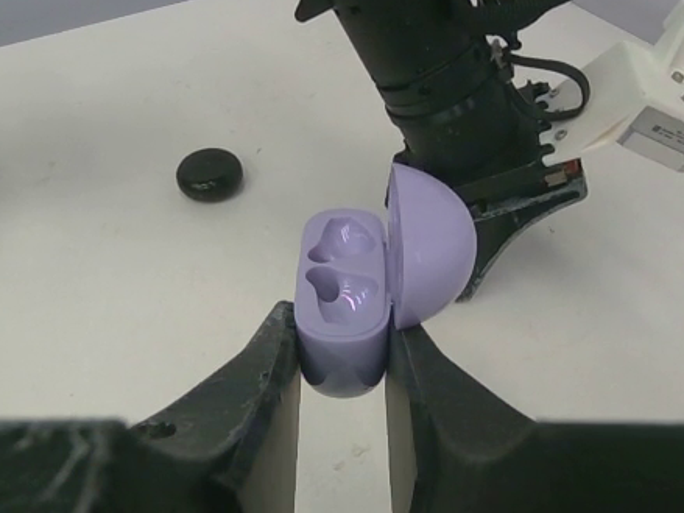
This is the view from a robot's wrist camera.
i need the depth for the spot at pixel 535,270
Looks like 41 cm.
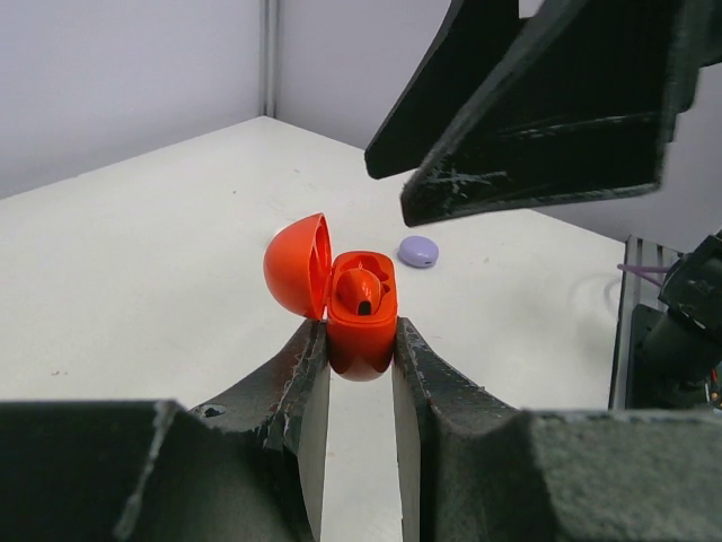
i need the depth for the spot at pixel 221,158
Looks like 71 cm.
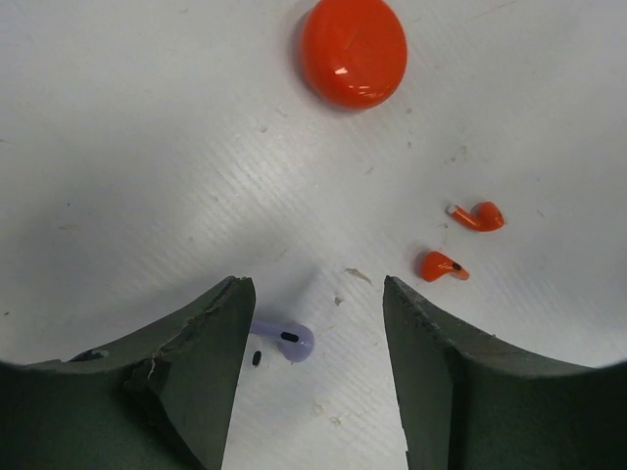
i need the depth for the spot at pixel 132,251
Looks like 15 cm.
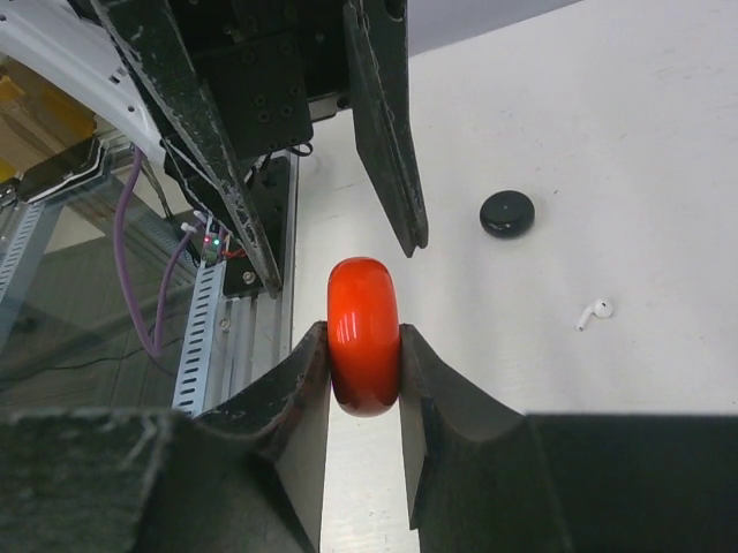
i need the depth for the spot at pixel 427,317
Looks like 40 cm.
